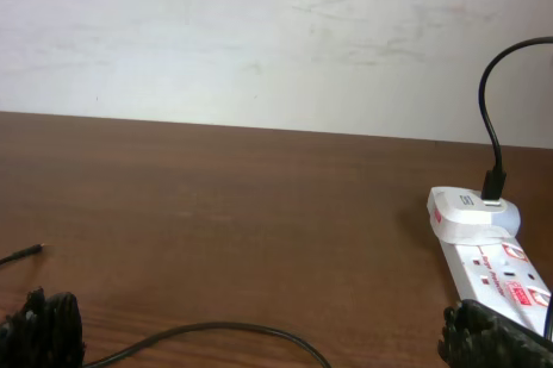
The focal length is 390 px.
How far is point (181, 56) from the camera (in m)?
0.591
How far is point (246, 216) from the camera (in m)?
0.421
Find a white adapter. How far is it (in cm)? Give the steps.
Pixel: (476, 224)
Edge pixels: (451, 274), (521, 247)
Apparent size = √((521 − 451)² + (274 − 247)²) = 75 px
Real size ≈ 6.9 cm
Depth = focal length × real size / apparent size = 390 × 6.9 / 75 = 35.9 cm
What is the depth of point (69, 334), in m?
0.089
